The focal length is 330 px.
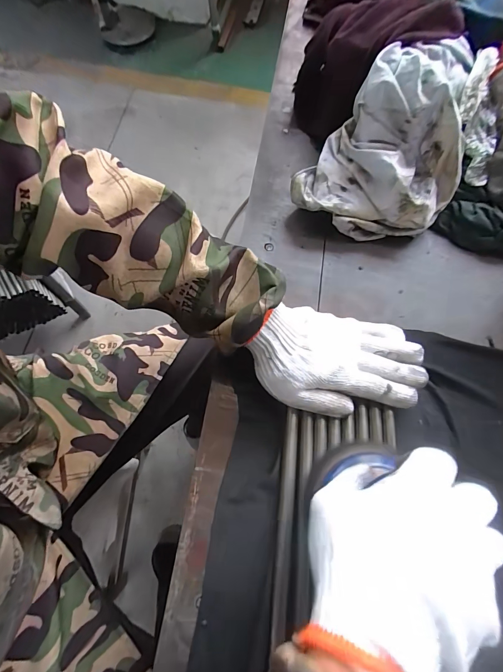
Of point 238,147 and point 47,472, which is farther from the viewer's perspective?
point 238,147

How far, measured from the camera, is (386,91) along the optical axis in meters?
0.363

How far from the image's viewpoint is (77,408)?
391 mm

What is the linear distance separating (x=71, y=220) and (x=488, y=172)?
1.609 ft

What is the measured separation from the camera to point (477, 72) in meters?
0.420

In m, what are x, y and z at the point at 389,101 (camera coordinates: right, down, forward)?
(0.156, -0.263, 0.368)

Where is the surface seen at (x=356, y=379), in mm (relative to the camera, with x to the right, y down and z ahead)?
(100, 42, 311)

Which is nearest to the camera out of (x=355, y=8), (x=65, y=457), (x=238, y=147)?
(x=65, y=457)

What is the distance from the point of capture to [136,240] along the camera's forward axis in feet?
0.828

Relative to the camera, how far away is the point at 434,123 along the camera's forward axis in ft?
1.265

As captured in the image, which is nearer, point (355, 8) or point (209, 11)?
point (355, 8)

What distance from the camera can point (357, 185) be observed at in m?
0.406

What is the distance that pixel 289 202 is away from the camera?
16.76 inches

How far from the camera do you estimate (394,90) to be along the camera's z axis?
361mm

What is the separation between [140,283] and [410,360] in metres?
0.274

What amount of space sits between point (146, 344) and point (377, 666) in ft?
1.246

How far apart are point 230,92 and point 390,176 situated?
1340 mm

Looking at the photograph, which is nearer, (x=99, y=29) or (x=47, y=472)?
(x=47, y=472)

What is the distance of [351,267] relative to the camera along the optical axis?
15.82 inches

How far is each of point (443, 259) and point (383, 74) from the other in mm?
221

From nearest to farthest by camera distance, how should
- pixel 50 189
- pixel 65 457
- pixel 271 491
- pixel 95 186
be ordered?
1. pixel 50 189
2. pixel 95 186
3. pixel 271 491
4. pixel 65 457

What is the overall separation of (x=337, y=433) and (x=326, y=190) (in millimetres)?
283

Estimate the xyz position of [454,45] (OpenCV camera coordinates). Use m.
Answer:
(0.257, -0.367, 0.414)
